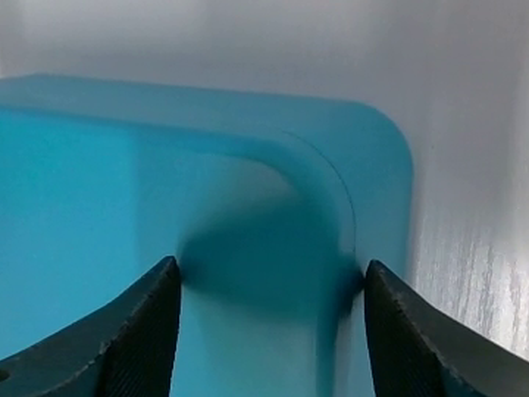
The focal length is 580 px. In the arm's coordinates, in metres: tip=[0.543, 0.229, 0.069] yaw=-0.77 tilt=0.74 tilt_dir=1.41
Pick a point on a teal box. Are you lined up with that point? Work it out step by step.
Teal box: at (49, 187)
Going straight down, the gripper lands at: (273, 271)
Error right in the picture ≈ -0.061 m
Error up in the picture ≈ 0.019 m
Picture right, in the arm's axes = (cos(yaw), sin(yaw)) = (cos(-0.77), sin(-0.77)) = (0.718, -0.696)
Picture up, in the arm's axes = (-sin(yaw), cos(yaw)) = (0.696, 0.718)
Move = error right * picture right + error up * picture up = -0.061 * (0.718, -0.696) + 0.019 * (0.696, 0.718) = (-0.031, 0.056) m
Target = tip + move = (0.543, 0.229) + (-0.031, 0.056) = (0.512, 0.285) m
Length of the move = sqrt((-0.031)^2 + 0.056^2) = 0.064 m
Lined up (within 0.02 m)? 0.064 >= 0.02, so no
